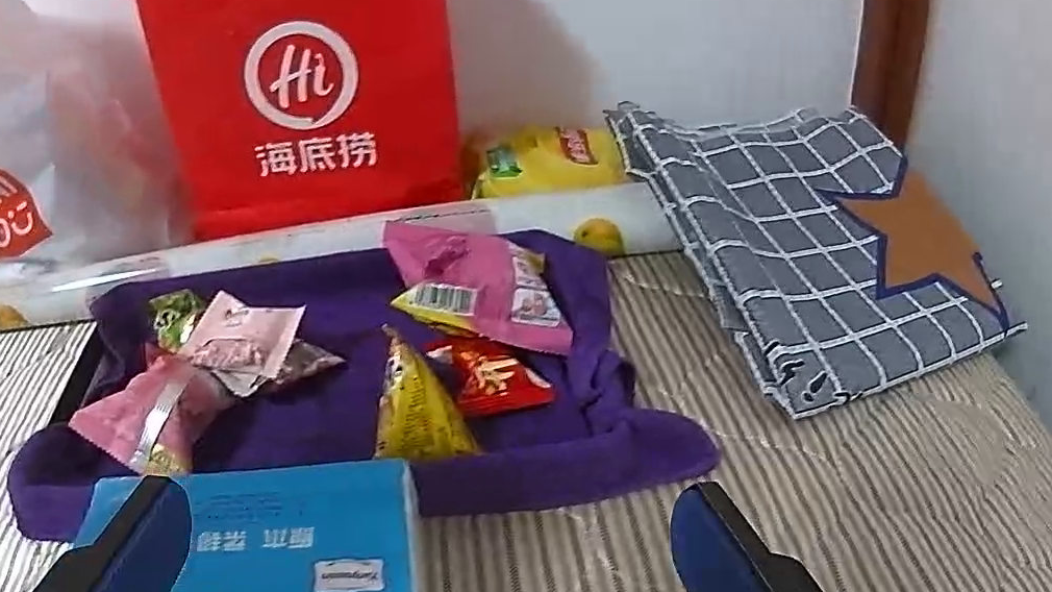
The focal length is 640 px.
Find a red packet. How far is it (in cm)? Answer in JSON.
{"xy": [497, 384], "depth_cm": 35.1}
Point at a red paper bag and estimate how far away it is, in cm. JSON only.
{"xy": [294, 35], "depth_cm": 42.2}
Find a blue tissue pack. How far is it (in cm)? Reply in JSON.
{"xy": [300, 576], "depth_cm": 22.5}
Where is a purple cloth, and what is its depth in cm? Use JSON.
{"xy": [589, 445], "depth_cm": 29.3}
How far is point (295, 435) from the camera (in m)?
0.360
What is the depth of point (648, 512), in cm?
30.0
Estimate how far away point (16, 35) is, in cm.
38.6
